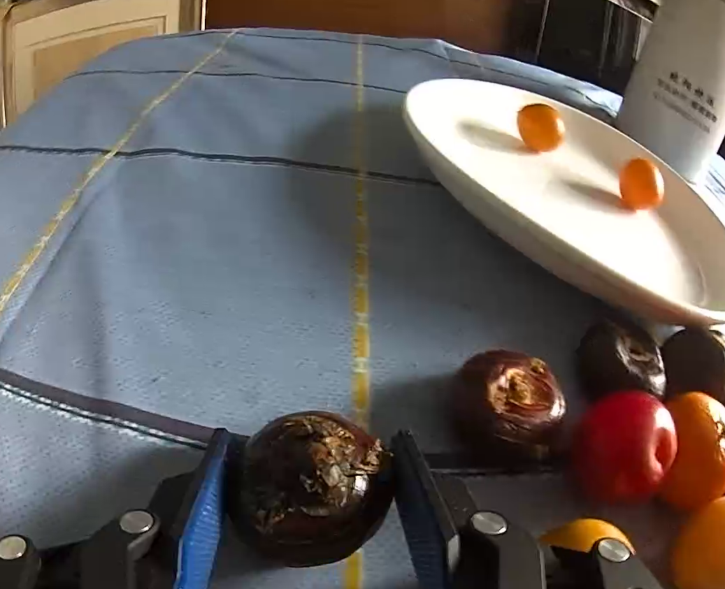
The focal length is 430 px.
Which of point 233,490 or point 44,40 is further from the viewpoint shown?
point 44,40

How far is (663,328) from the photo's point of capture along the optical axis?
0.196m

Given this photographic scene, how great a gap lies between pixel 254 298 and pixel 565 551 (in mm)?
137

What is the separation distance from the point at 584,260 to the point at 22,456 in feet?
0.707

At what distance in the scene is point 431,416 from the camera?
0.140 meters

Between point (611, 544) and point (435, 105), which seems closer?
point (611, 544)

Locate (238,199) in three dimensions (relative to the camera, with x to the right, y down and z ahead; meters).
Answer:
(-0.062, -0.049, 0.209)

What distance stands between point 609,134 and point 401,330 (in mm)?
304

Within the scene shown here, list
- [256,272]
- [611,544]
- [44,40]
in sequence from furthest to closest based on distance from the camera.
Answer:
[44,40], [256,272], [611,544]

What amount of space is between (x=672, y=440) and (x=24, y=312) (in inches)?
9.81

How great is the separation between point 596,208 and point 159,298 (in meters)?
0.266

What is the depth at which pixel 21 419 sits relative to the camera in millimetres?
108

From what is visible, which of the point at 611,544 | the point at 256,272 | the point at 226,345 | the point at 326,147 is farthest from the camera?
the point at 326,147

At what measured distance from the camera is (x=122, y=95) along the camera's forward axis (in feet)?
0.981

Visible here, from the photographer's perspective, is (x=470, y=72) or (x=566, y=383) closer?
(x=566, y=383)

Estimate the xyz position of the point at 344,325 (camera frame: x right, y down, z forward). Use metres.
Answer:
(-0.007, 0.012, 0.163)

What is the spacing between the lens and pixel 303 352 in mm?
151

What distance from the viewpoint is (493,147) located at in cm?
28.6

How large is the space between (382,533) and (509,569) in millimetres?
58

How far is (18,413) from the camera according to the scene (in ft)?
0.360

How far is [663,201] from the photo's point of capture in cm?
28.5

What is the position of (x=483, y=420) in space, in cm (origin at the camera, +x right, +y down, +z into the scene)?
(3.7, 3.7, 12.2)

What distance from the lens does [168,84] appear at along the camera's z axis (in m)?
0.318
